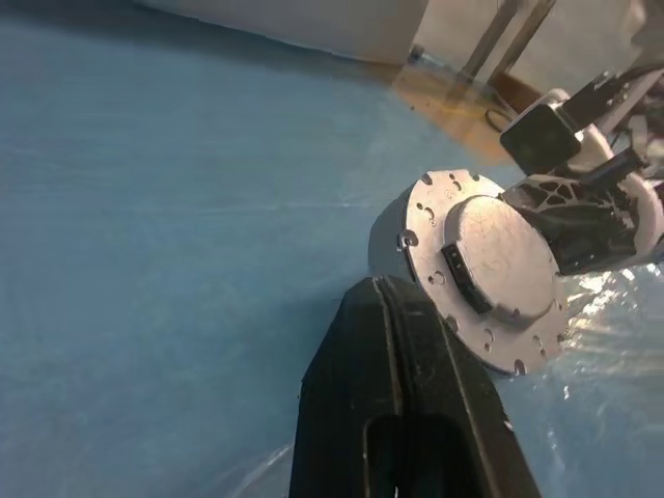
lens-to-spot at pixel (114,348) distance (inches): 7
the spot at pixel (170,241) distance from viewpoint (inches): 9
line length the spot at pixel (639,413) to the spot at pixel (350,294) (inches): 13
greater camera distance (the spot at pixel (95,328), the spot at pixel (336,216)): spot at pixel (336,216)
